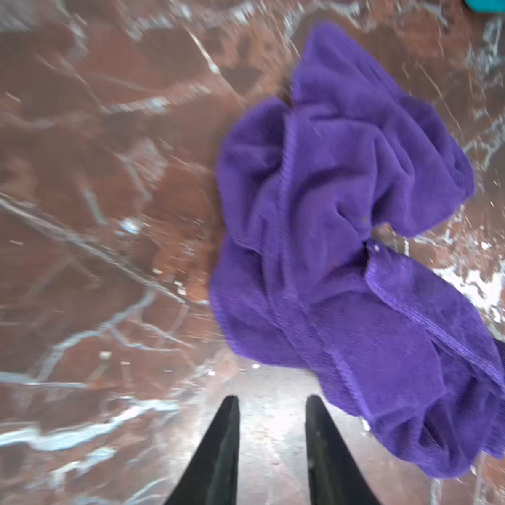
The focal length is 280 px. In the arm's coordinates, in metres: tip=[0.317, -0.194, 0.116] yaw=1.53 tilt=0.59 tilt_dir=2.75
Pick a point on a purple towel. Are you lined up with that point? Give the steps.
Purple towel: at (348, 162)
Going straight down, the gripper lands at: (236, 345)
Offset right in the image ≈ 0.069 m
Offset up in the image ≈ 0.111 m
Image right, in the arm's axes = (cos(yaw), sin(yaw)) = (cos(1.53), sin(1.53)) = (0.041, 0.999)
Image up, in the arm's axes = (-sin(yaw), cos(yaw)) = (-0.999, 0.041)
Move = offset right × image right + offset up × image up = 0.069 × (0.041, 0.999) + 0.111 × (-0.999, 0.041) = (-0.108, 0.073) m
New position = tip + move = (0.317, -0.194) + (-0.108, 0.073) = (0.209, -0.121) m
Length of the move = √((-0.108)² + 0.073²) = 0.130 m
Lined up (within 0.02 m)? 0.130 ≥ 0.02, so no
